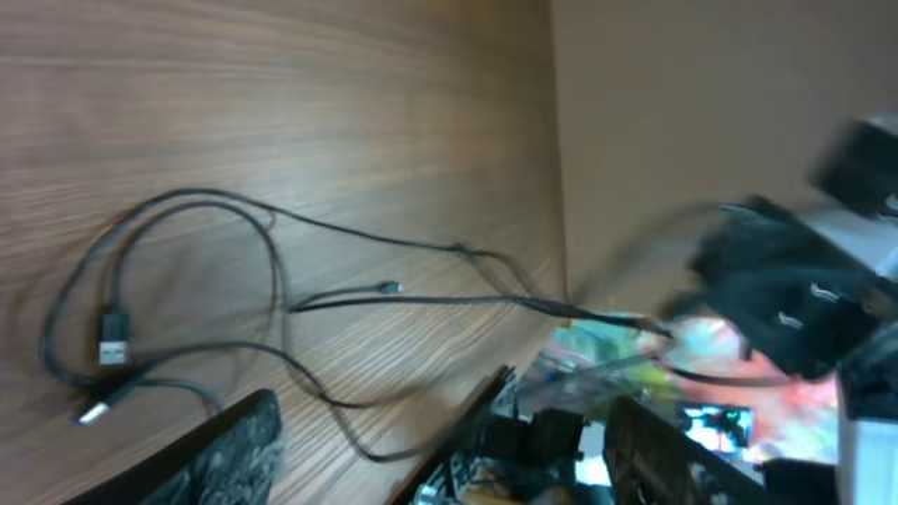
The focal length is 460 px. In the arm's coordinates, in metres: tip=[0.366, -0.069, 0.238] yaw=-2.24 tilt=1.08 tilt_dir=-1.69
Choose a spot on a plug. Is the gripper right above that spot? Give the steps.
Plug: pixel (117, 321)
Where the gripper would land: (25, 320)
Offset right in the image ≈ 0.041 m
Offset up in the image ≈ -0.005 m
Image right, in the arm's axes = (cos(yaw), sin(yaw)) = (cos(-2.24), sin(-2.24)) = (-0.620, -0.784)
Image up, in the arm's axes = (-sin(yaw), cos(yaw)) = (0.784, -0.620)
Move = offset right × image right + offset up × image up = 0.041 × (-0.620, -0.784) + (-0.005) × (0.784, -0.620) = (-0.029, -0.029) m
New position = tip + move = (0.366, -0.069) + (-0.029, -0.029) = (0.337, -0.098) m
Length of the move = √((-0.029)² + (-0.029)²) = 0.041 m
Lined up (within 0.02 m)? 0.041 ≥ 0.02, so no
